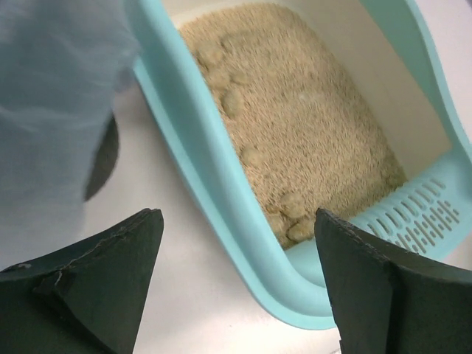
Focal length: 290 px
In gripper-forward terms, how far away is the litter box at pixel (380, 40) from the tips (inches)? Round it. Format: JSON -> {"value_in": 12}
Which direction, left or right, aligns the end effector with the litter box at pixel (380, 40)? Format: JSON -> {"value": "right"}
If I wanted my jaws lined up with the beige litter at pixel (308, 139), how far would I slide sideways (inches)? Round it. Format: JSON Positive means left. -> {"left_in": -4}
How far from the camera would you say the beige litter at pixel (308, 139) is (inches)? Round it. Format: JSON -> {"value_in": 16}
